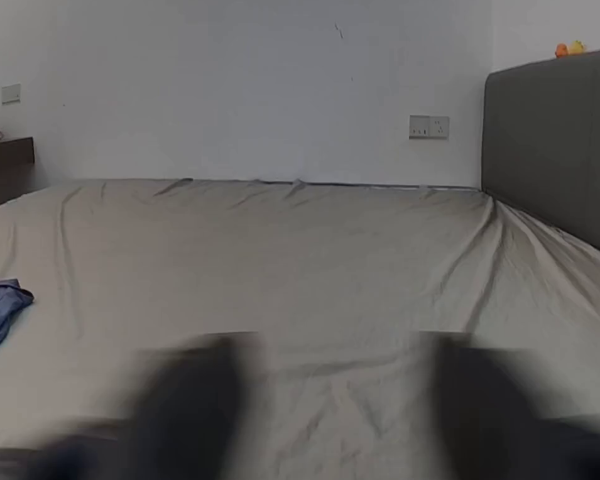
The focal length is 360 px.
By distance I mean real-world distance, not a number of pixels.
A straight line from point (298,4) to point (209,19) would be 39 centimetres long.
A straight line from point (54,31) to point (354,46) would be 153 centimetres long.
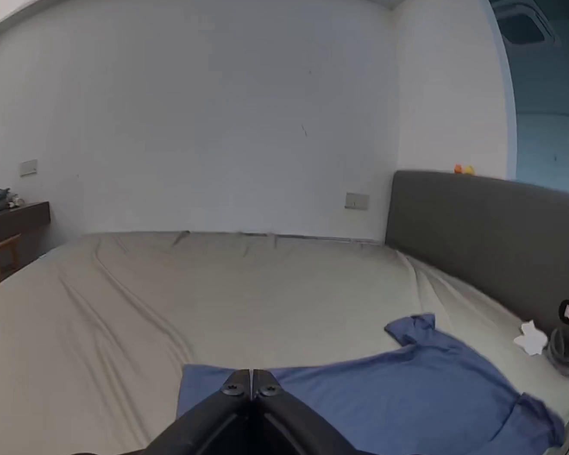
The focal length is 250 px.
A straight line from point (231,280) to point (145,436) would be 58 centimetres long.
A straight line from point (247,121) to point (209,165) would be 33 centimetres long.
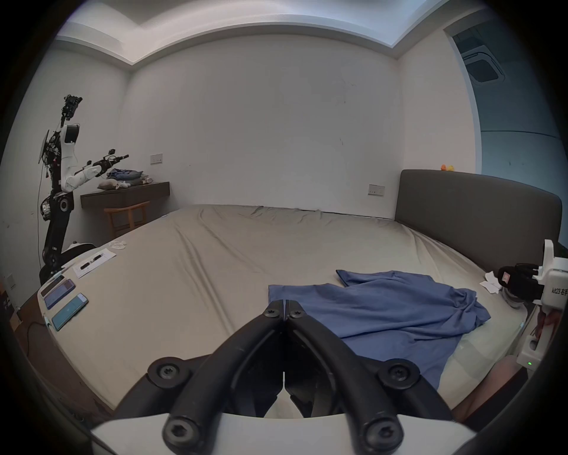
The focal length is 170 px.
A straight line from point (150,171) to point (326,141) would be 178 centimetres long.
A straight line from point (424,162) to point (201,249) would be 169 centimetres long.
